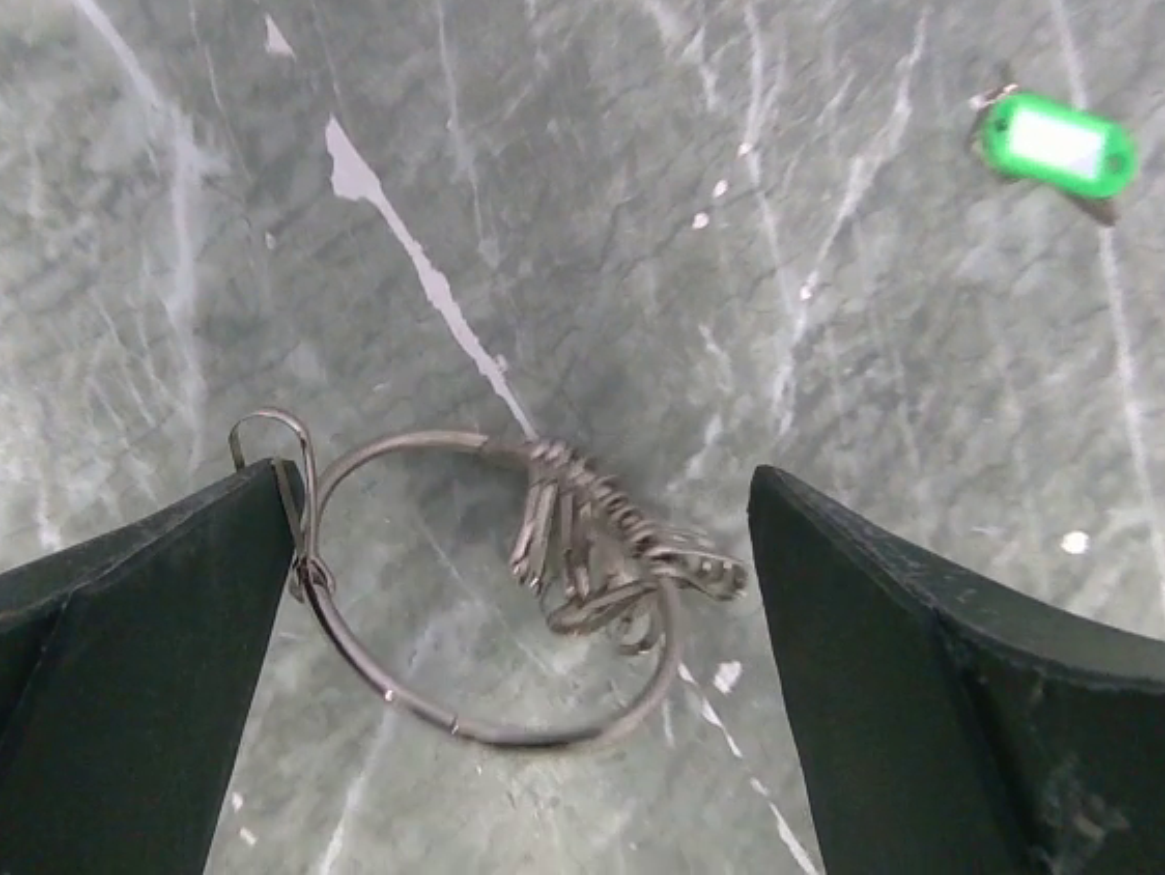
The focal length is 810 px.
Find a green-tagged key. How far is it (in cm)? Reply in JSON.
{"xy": [1035, 137], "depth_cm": 23.1}
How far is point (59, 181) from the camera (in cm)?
19.0
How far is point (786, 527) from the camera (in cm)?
13.0
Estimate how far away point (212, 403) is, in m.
0.195
